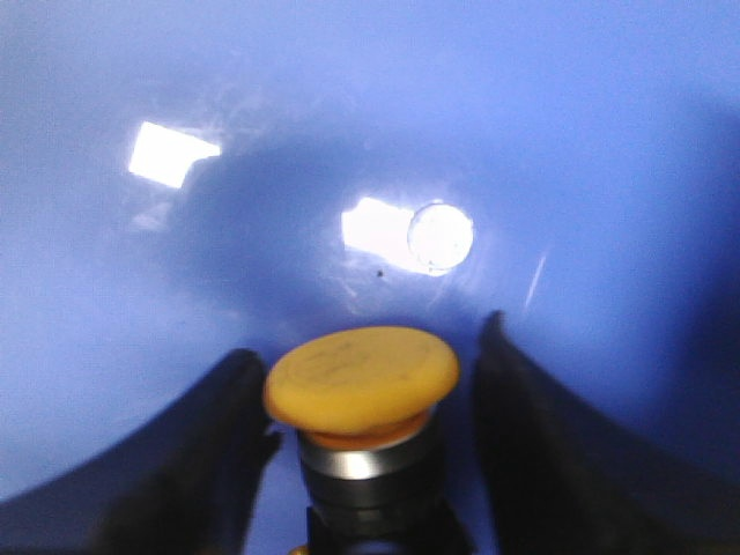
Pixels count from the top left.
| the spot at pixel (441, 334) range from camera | 13 centimetres |
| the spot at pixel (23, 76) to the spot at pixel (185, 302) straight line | 6 centimetres |
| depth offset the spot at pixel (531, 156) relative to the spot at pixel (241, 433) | 3 centimetres |
